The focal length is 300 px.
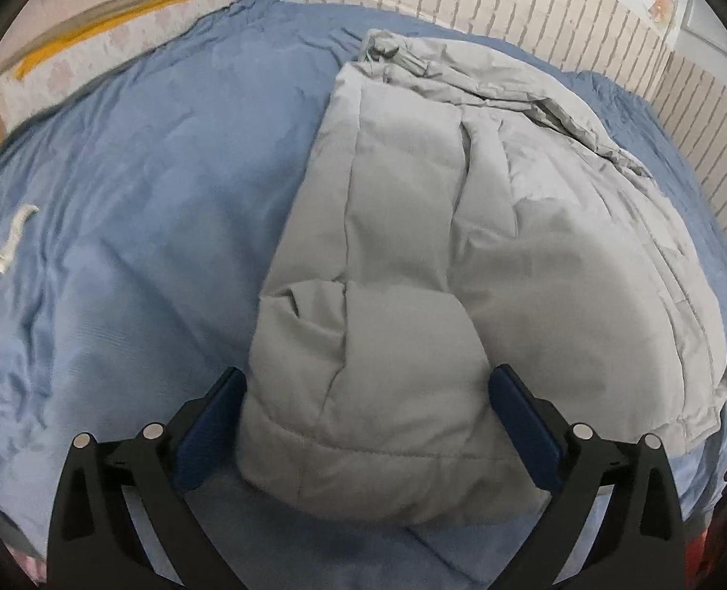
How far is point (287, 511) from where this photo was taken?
0.099 meters

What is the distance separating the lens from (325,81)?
1.009ft

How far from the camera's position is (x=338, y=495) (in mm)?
89

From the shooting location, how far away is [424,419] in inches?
3.82

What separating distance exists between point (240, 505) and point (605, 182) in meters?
0.428

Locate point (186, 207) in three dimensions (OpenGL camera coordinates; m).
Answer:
(-0.124, 0.060, -0.174)

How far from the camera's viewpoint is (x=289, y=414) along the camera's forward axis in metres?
0.095

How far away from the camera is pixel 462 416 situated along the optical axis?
10.1 centimetres

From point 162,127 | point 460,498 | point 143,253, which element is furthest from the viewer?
point 162,127

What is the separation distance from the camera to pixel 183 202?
0.176 meters

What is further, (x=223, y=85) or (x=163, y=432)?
(x=223, y=85)

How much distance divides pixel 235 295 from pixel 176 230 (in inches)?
2.84

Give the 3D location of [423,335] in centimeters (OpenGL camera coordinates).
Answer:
(2.3, -1.6, -11.4)

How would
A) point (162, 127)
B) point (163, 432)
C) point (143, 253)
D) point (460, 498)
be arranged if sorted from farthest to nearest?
point (162, 127), point (143, 253), point (460, 498), point (163, 432)

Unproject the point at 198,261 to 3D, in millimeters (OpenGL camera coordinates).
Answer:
(-97, 19, -154)

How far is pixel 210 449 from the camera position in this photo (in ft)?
0.252

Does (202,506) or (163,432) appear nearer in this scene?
(163,432)

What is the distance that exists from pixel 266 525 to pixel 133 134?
365mm

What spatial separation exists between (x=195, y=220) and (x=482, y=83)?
0.338m

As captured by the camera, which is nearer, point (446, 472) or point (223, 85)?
point (446, 472)

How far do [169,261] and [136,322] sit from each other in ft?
0.142

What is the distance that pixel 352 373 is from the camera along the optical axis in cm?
10.1

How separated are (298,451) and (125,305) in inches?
5.25
